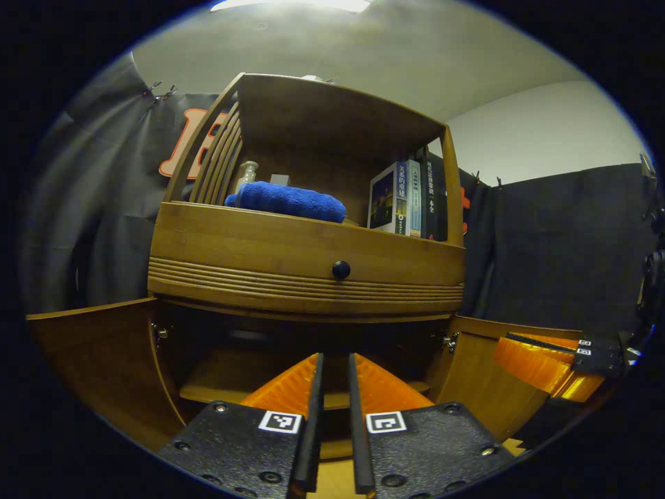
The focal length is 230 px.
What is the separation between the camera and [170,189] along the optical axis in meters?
0.27

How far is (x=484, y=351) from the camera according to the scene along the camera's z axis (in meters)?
0.27

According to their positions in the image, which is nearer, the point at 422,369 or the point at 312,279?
the point at 312,279

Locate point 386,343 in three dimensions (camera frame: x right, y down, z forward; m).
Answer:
(0.162, 0.326, 0.608)

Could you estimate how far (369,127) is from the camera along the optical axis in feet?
1.79

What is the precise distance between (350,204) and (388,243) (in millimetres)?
432

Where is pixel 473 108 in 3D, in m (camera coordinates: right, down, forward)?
(1.187, -1.390, 1.230)

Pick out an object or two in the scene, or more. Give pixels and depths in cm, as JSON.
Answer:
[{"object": "rolled blue towel", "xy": [285, 200], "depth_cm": 32.1}, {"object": "black knob", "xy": [341, 269], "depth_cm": 29.2}, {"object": "pump bottle", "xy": [248, 174], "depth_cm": 51.0}, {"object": "wooden shoe cabinet", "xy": [306, 270], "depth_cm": 29.1}]

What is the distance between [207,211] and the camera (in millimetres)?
265

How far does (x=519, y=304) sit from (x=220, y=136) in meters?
1.33

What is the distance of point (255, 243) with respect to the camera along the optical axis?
279 mm

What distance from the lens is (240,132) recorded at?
1.917 ft

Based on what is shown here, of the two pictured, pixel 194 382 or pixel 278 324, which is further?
pixel 278 324

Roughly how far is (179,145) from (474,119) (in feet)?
6.44

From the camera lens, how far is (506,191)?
0.93m

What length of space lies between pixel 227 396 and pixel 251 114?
2.549 feet

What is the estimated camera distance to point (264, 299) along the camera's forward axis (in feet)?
0.89

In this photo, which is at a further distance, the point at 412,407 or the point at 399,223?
the point at 399,223
